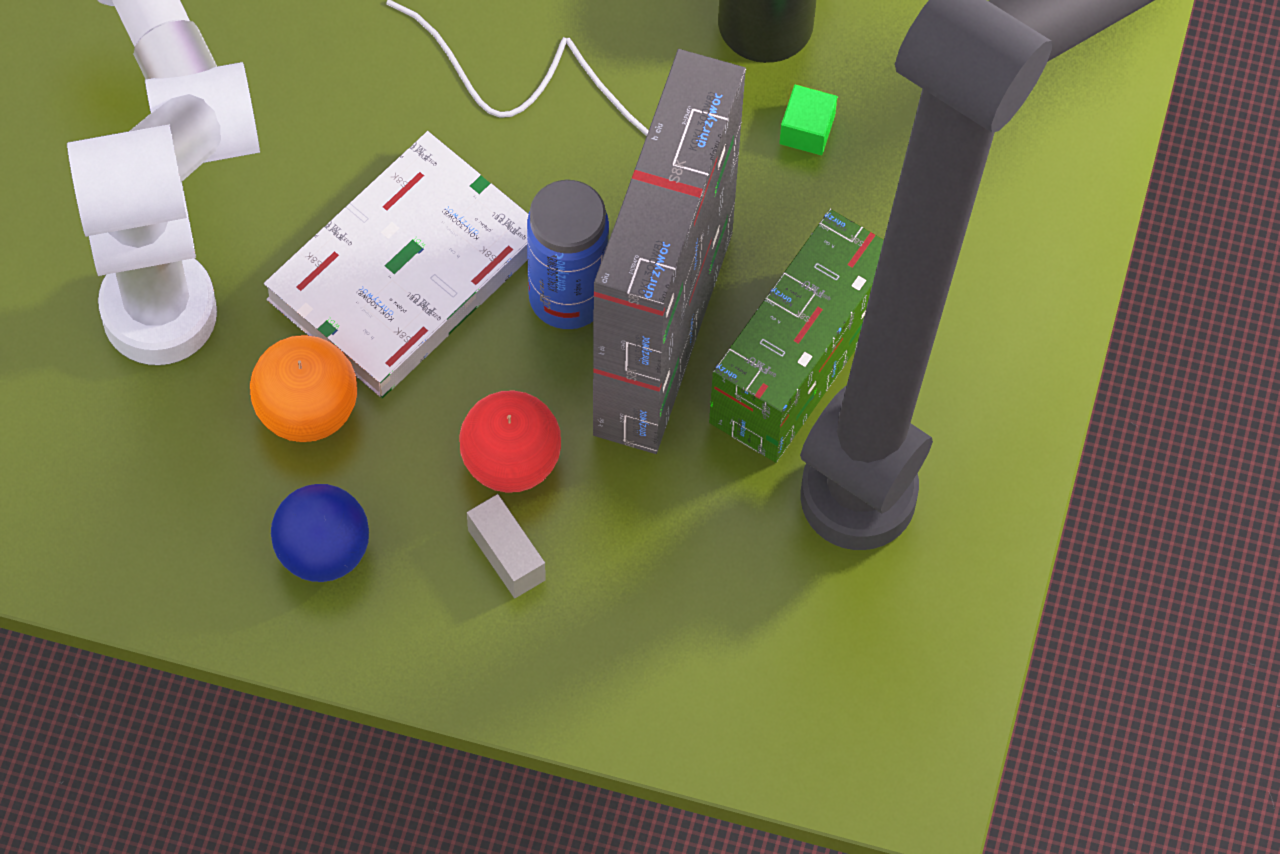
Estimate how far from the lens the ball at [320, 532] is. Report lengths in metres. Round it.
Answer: 2.8 m
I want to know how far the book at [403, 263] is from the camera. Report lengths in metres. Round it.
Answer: 2.9 m
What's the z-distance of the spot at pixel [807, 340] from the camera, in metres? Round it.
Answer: 2.8 m
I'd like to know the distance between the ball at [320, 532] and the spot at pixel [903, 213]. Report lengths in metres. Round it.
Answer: 0.6 m
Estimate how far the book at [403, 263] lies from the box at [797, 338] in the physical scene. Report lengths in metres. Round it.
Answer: 0.3 m
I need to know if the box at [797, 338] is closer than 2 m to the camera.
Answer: no
